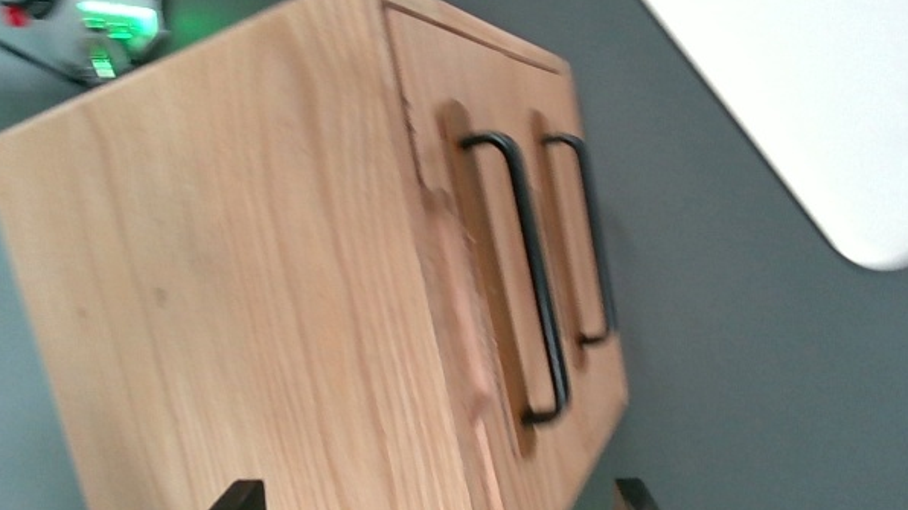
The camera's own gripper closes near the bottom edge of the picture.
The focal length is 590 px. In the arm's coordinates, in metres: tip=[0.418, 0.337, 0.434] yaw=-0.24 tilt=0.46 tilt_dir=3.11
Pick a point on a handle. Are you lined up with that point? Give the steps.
Handle: pixel (495, 139)
Going straight down, the gripper lands at: (672, 245)
Error right in the picture ≈ -0.056 m
Error up in the picture ≈ 0.094 m
Picture right, in the arm's axes = (cos(yaw), sin(yaw)) = (cos(-0.24), sin(-0.24)) = (0.971, -0.238)
Picture up, in the arm's axes = (-sin(yaw), cos(yaw)) = (0.238, 0.971)
Move = error right * picture right + error up * picture up = -0.056 * (0.971, -0.238) + 0.094 * (0.238, 0.971) = (-0.032, 0.105) m
Target = tip + move = (0.418, 0.337) + (-0.032, 0.105) = (0.386, 0.442) m
Distance to move = sqrt((-0.032)^2 + 0.105^2) = 0.110 m
Lined up (within 0.02 m)? 0.110 >= 0.02, so no
